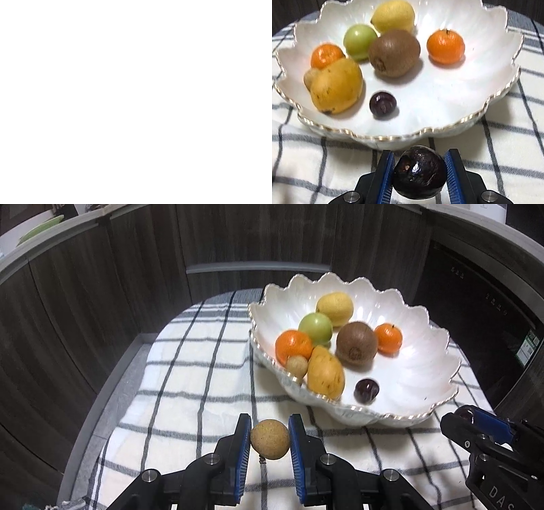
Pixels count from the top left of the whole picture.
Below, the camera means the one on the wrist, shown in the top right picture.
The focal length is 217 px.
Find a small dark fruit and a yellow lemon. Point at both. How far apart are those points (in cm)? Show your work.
Small dark fruit: at (382, 105), depth ≈ 21.2 cm
Yellow lemon: at (394, 16), depth ≈ 27.9 cm
Difference in the image plane ≈ 11.8 cm
Depth difference = 27.9 - 21.2 = 6.7 cm
Distance = sqrt(difference in the image plane^2 + depth difference^2) = sqrt(11.8^2 + 6.7^2) = 13.6 cm
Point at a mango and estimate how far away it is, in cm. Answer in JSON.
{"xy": [335, 85], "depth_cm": 19.8}
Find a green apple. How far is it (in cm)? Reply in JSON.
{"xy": [359, 41], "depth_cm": 25.9}
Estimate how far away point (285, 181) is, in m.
0.182
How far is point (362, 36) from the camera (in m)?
0.259
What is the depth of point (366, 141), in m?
0.142
